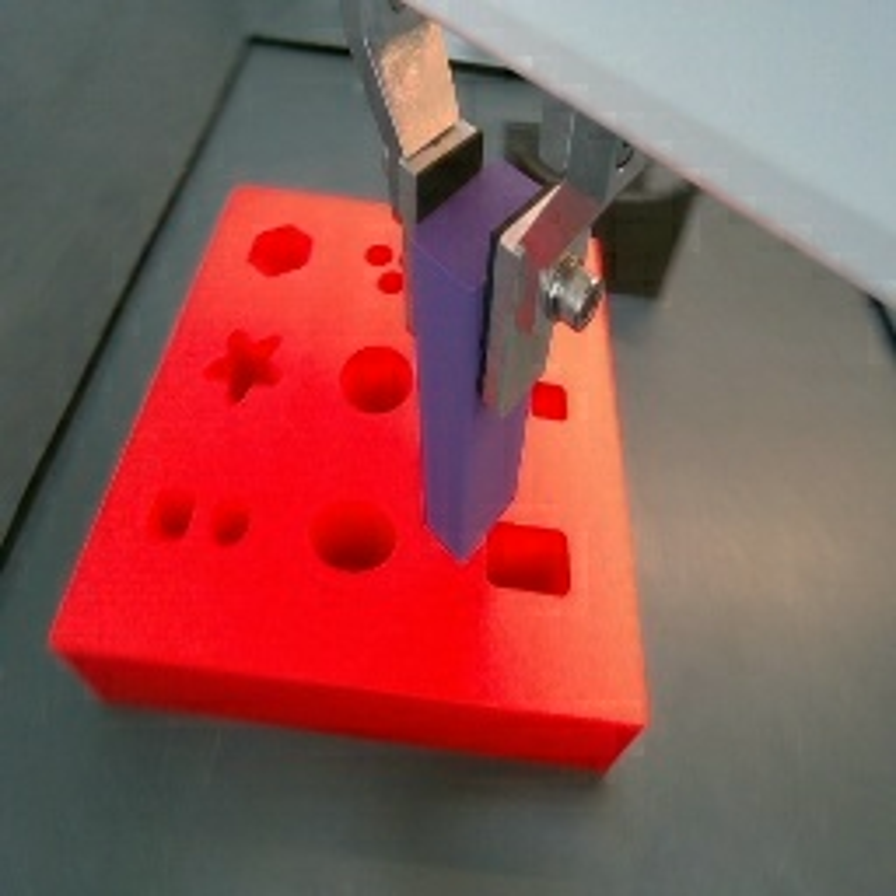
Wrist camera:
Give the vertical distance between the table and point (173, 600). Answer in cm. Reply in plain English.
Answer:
It's 4.9 centimetres up.
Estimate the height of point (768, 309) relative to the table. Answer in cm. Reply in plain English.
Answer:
It's 0.0 centimetres up.
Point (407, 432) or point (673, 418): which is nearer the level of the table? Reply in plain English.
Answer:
Point (673, 418) is lower.
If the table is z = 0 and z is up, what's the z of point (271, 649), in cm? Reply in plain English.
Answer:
It's 4.9 centimetres up.
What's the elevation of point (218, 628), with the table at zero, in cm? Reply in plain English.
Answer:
Its height is 4.9 centimetres.
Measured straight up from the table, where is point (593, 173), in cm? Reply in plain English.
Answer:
Its height is 20.0 centimetres.
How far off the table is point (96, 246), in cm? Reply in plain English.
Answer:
It's 2.4 centimetres up.
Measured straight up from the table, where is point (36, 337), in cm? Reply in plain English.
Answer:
Its height is 2.6 centimetres.
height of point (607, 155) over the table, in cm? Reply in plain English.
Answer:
Its height is 20.3 centimetres.
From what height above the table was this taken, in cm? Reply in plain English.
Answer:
It's 25.3 centimetres up.
